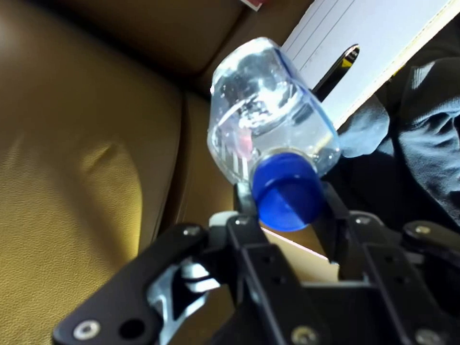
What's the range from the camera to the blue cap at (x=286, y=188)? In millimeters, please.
147 millimeters
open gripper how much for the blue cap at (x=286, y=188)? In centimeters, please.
2.9 centimeters
